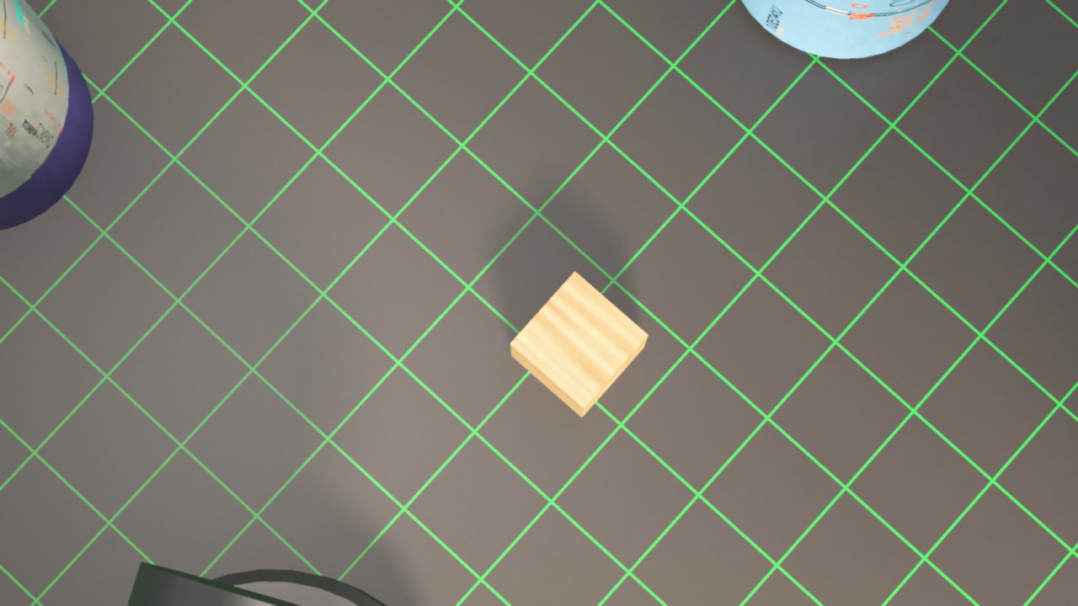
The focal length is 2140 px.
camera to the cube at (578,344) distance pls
around 0.696 m
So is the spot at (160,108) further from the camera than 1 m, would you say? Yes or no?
no
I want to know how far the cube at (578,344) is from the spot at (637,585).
around 0.086 m
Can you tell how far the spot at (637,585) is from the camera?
around 0.716 m
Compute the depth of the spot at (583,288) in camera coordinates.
around 0.698 m
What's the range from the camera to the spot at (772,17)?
around 0.722 m
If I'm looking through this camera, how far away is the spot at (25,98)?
around 0.651 m
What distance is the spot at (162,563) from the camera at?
around 0.717 m
